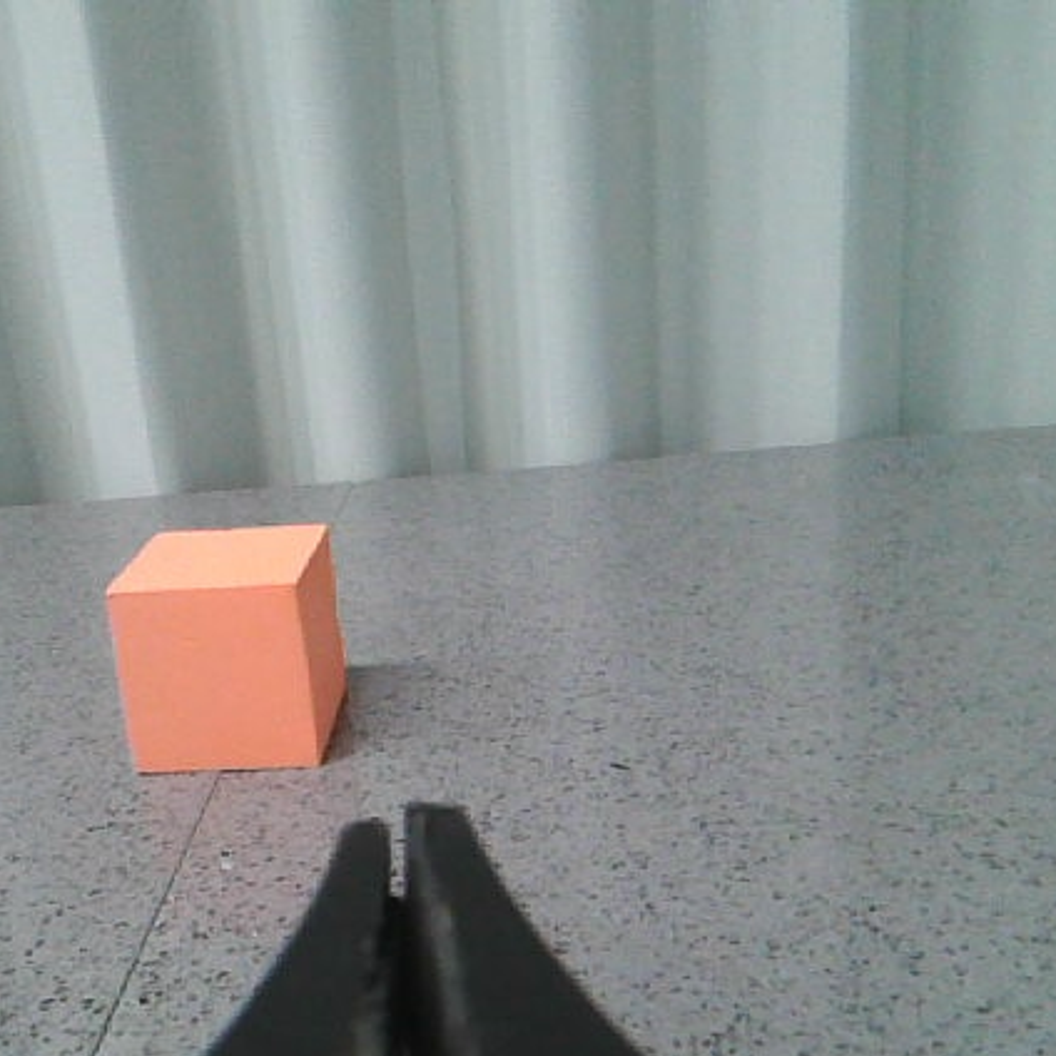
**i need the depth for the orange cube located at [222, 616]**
37.2cm from the camera.

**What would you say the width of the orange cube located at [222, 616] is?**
Probably around 7.5cm.

